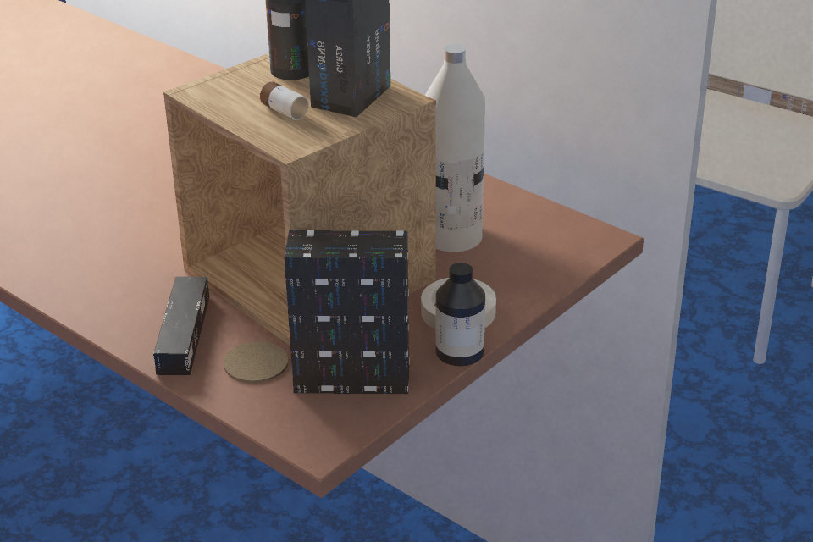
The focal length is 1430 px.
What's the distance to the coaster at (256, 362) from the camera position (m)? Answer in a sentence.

From the lens, the coaster at (256, 362) is about 1.91 m away.

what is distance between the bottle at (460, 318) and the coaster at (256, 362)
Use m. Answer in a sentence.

Measured in 3D, the distance from the bottle at (460, 318) to the coaster at (256, 362) is 0.28 m.

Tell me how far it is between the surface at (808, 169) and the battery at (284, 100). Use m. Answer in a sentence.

Measured point to point, the surface at (808, 169) and the battery at (284, 100) are 1.79 m apart.

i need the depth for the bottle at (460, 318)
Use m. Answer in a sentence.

In camera coordinates, the bottle at (460, 318) has a depth of 1.86 m.

